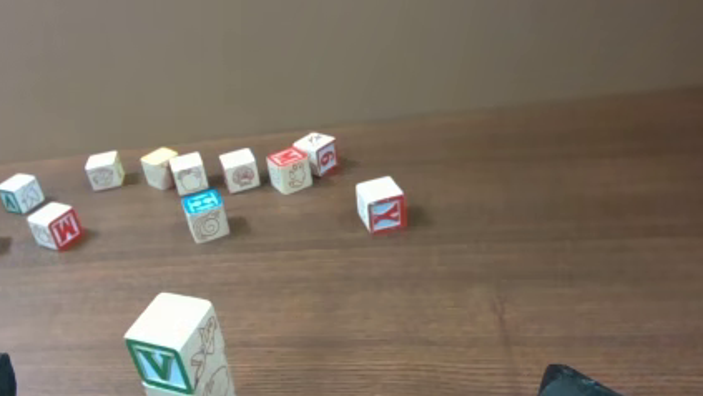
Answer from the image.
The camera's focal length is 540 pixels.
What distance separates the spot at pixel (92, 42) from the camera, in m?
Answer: Close to 0.57 m.
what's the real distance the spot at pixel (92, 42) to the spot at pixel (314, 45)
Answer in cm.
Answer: 25 cm or so.
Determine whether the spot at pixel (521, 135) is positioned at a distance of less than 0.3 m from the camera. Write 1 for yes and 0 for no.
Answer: 0
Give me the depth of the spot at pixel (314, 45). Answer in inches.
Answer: It's 23 in away.
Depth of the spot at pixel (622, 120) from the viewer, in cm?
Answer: It's 55 cm away.
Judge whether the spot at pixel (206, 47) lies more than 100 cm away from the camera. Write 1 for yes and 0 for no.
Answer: 0
